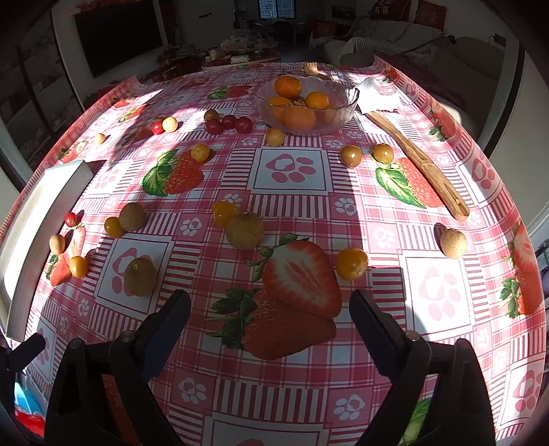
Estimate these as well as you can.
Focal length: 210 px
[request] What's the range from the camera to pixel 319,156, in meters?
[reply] roughly 0.204 m
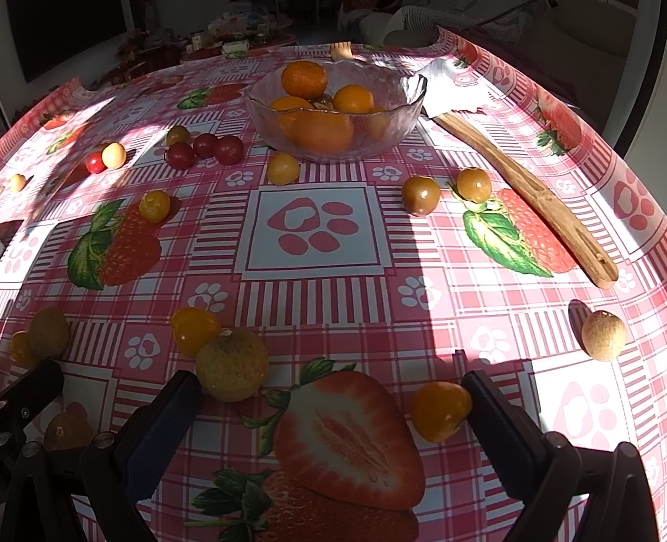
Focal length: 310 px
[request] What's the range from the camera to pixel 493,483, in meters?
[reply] roughly 0.083 m
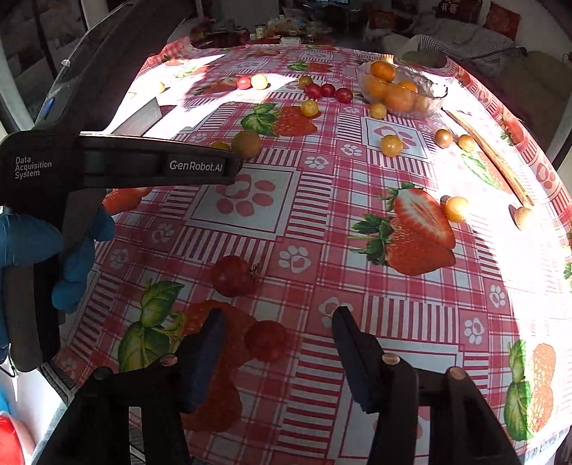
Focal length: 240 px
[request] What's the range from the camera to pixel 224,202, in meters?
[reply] roughly 0.173 m
